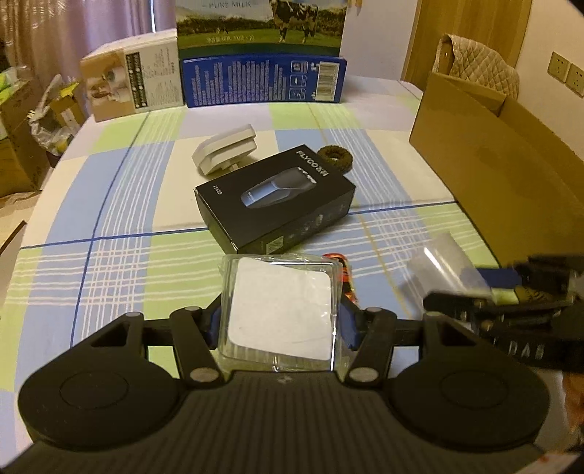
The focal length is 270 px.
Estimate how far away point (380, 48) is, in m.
0.687
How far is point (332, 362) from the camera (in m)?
0.115
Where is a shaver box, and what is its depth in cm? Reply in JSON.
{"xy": [262, 208], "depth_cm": 21.9}
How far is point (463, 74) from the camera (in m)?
0.556
